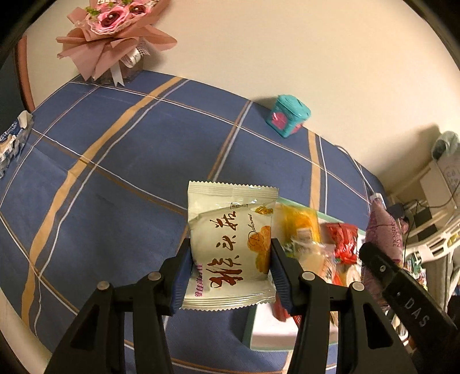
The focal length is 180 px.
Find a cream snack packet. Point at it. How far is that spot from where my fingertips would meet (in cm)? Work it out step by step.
Where the fingertips would meet: pixel (228, 243), depth ≈ 13.1 cm
Cream snack packet: pixel (229, 217), depth ≈ 10.8 cm
Ahead = object depth - fingertip depth = 10.8 - 13.1 = -2.3 cm
Right of the fingertips ≈ 0.0 cm
Down from the fingertips ≈ -2.3 cm
Straight-line distance = √(ahead² + right² + down²) = √((-2.3)² + 0.0² + (-2.3)²) = 3.3 cm
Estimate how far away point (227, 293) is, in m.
0.092
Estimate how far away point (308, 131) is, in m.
0.471
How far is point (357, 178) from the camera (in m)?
0.442
